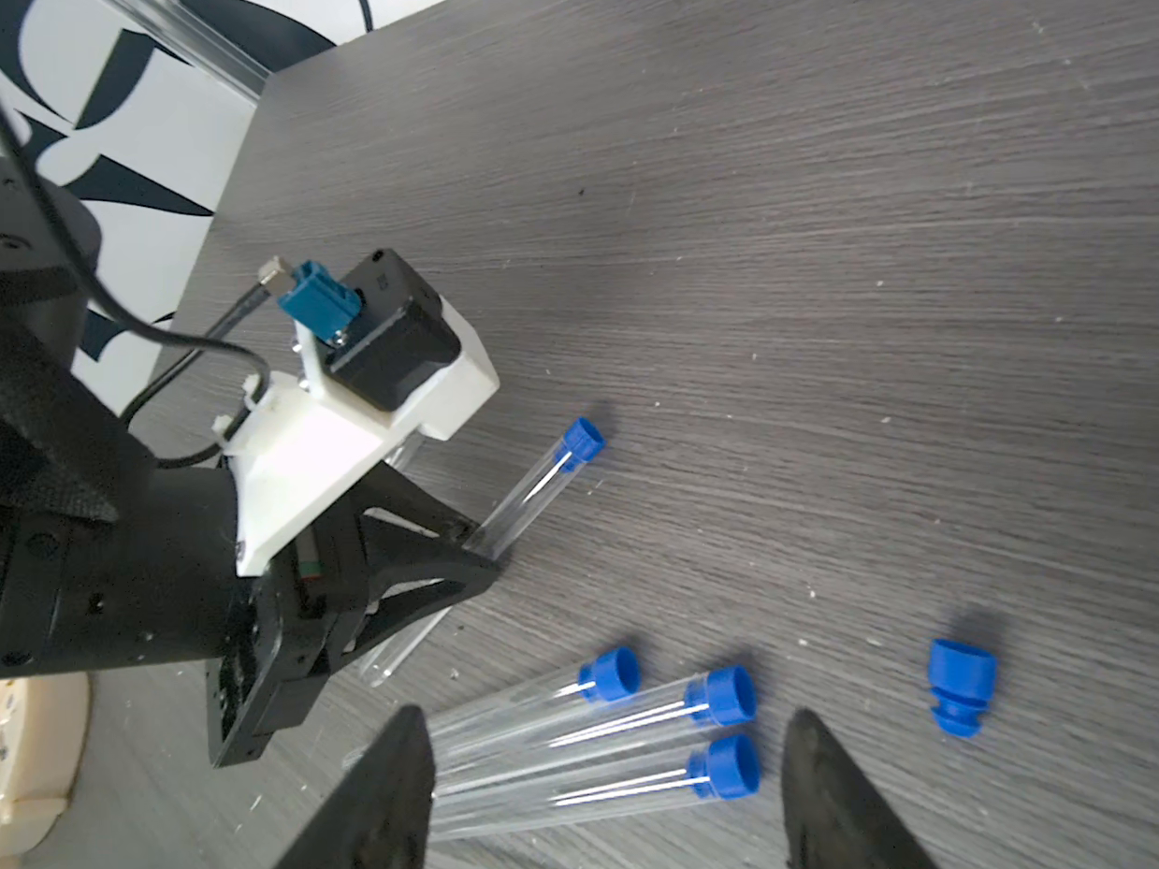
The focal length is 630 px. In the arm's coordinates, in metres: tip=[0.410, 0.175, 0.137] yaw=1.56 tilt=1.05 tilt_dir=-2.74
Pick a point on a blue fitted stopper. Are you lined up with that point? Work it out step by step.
Blue fitted stopper: pixel (728, 764)
Going straight down, the gripper lands at: (871, 723)
Error right in the picture ≈ -0.041 m
Error up in the picture ≈ -0.011 m
Picture right, in the arm's axes = (cos(yaw), sin(yaw)) = (cos(1.56), sin(1.56)) = (0.011, 1.000)
Picture up, in the arm's axes = (-sin(yaw), cos(yaw)) = (-1.000, 0.011)
Move = error right × picture right + error up × picture up = -0.041 × (0.011, 1.000) + (-0.011) × (-1.000, 0.011) = (0.011, -0.041) m
Goal = tip + move = (0.410, 0.175) + (0.011, -0.041) = (0.421, 0.134) m
Distance to move = √(0.011² + (-0.041)²) = 0.042 m
Lined up (within 0.02 m)? 0.042 ≥ 0.02, so no
